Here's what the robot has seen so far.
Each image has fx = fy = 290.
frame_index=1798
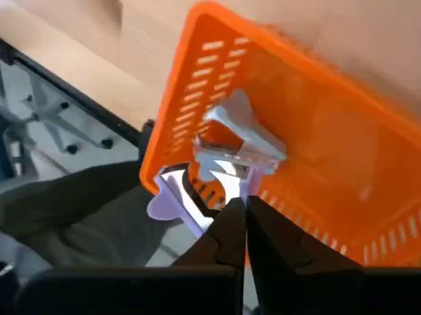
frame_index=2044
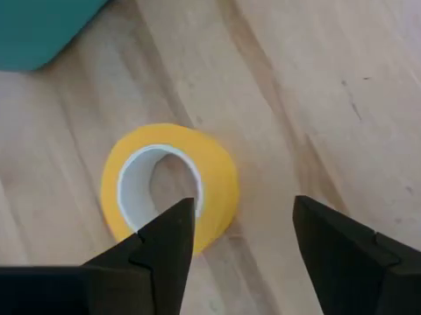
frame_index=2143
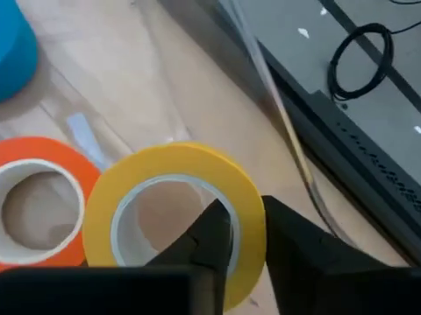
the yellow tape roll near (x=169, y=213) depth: 6 in
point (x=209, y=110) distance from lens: 7 in
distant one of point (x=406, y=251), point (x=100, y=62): point (x=406, y=251)
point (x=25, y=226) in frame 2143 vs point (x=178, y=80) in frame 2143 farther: point (x=178, y=80) in frame 2143
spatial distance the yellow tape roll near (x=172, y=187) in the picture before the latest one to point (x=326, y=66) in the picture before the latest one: 4 in
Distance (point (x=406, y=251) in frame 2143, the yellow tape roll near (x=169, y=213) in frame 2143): 7 in
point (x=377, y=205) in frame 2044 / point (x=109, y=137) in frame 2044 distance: 6 in
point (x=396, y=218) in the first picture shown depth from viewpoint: 7 in
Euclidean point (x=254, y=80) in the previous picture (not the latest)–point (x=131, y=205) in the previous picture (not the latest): 3 in
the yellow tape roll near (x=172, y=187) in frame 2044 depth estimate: 6 in
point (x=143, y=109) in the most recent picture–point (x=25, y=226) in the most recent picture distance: 3 in
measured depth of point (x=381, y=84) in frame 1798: 5 in
